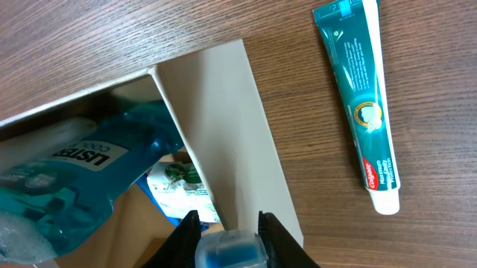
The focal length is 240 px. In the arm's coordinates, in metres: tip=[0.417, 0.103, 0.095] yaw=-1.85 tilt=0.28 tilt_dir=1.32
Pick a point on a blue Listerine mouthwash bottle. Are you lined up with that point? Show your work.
Blue Listerine mouthwash bottle: at (60, 190)
Going straight down, the gripper lands at: (235, 221)
Error right in the image ≈ -0.079 m
Error up in the image ≈ 0.003 m
Image right, in the arm's axes = (cos(yaw), sin(yaw)) = (cos(-1.85), sin(-1.85)) = (-0.276, -0.961)
Image up, in the arm's axes = (-sin(yaw), cos(yaw)) = (0.961, -0.276)
Move = error right × image right + error up × image up = -0.079 × (-0.276, -0.961) + 0.003 × (0.961, -0.276) = (0.025, 0.075) m
Goal = tip + move = (0.417, 0.103) + (0.025, 0.075) = (0.442, 0.178) m
Length of the move = √(0.025² + 0.075²) = 0.079 m
Lined up (within 0.02 m)? 0.079 ≥ 0.02, so no
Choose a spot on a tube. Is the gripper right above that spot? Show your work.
Tube: at (346, 18)
Going straight down, the gripper lands at: (235, 221)
Error right in the image ≈ 0.039 m
Error up in the image ≈ 0.072 m
Image right, in the arm's axes = (cos(yaw), sin(yaw)) = (cos(-1.85), sin(-1.85)) = (-0.276, -0.961)
Image up, in the arm's axes = (-sin(yaw), cos(yaw)) = (0.961, -0.276)
Move = error right × image right + error up × image up = 0.039 × (-0.276, -0.961) + 0.072 × (0.961, -0.276) = (0.058, -0.057) m
Goal = tip + move = (0.417, 0.103) + (0.058, -0.057) = (0.475, 0.046) m
Length of the move = √(0.058² + (-0.057)²) = 0.081 m
Lined up (within 0.02 m)? 0.081 ≥ 0.02, so no
